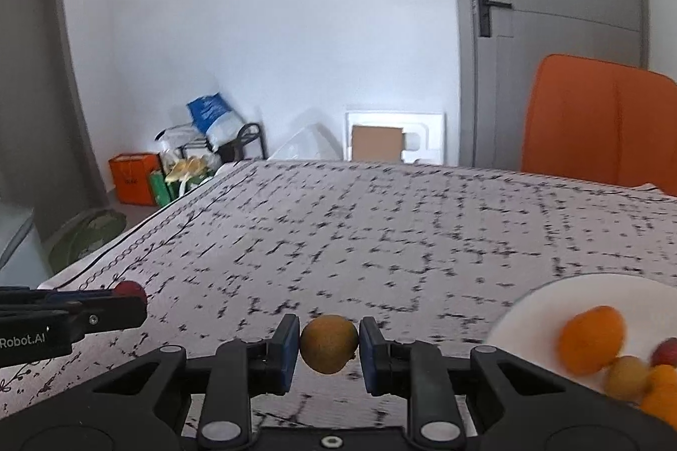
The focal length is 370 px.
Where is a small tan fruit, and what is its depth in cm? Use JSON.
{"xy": [627, 375], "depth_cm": 14.1}
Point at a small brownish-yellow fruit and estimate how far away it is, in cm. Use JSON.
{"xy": [327, 343], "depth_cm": 11.9}
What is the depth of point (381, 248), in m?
0.311
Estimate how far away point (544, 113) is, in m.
0.544
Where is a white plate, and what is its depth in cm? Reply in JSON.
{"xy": [537, 310], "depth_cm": 18.8}
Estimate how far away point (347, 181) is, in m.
0.450
